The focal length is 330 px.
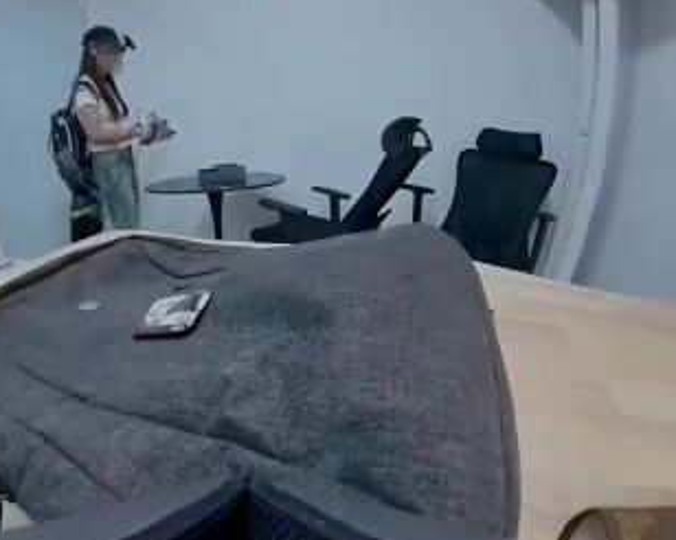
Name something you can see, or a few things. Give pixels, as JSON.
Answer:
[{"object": "grey backpack", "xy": [299, 339]}]

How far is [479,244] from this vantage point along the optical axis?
170.5 centimetres

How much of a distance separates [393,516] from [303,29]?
2.215m

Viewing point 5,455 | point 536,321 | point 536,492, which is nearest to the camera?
point 5,455

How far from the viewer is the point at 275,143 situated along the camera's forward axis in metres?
1.986

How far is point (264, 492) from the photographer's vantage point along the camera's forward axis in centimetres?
8.3

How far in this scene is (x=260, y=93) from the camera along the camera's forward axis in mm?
1894

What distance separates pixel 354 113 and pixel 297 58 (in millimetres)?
462

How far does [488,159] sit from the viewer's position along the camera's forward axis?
1.730 metres

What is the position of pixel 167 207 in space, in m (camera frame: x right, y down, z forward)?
(-1.223, -0.495, 2.221)

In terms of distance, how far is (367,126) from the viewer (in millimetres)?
1885

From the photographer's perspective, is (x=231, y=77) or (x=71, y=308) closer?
(x=71, y=308)

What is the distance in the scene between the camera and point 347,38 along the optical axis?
5.690ft

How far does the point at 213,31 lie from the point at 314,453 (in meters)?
2.407

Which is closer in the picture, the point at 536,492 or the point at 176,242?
the point at 536,492

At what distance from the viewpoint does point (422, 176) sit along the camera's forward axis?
6.323 ft

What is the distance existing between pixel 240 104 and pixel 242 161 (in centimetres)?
35.8

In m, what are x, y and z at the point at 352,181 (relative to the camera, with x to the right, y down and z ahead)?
(0.093, -0.526, 1.995)
